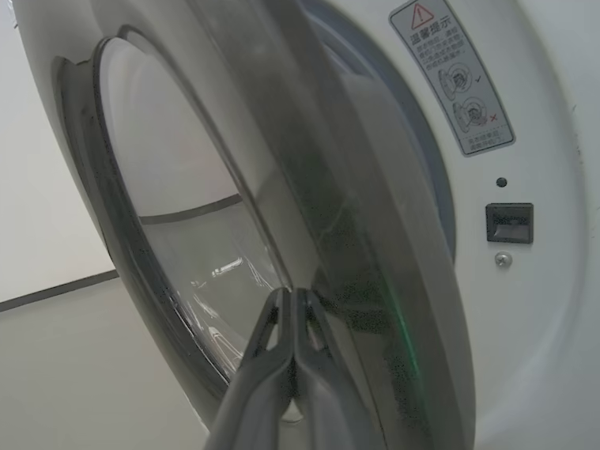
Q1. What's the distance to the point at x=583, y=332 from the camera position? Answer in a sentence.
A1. That's 6.4 inches.

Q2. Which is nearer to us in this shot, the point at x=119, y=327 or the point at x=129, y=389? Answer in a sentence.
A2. The nearer one is the point at x=129, y=389.

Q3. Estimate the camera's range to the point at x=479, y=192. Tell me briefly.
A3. 7.1 inches from the camera.

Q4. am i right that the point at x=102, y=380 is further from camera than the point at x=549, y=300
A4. Yes

